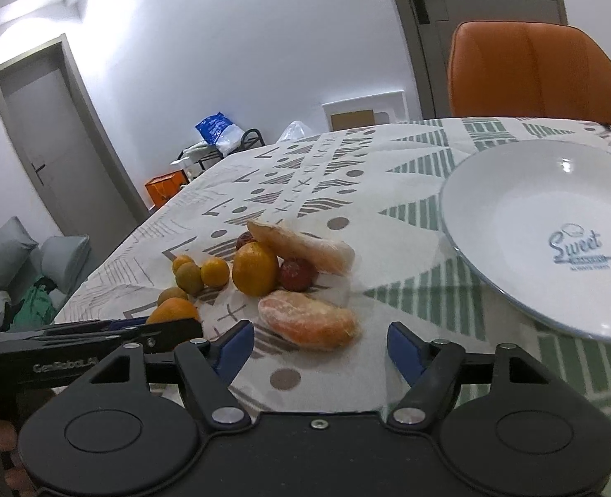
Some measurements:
I need the actual distance from point <137, 203> to point <104, 399>, not the on-screen one.
115.2 inches

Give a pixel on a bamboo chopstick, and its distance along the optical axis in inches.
Not in the image

Check whether the camera can see a peeled citrus segment.
Yes

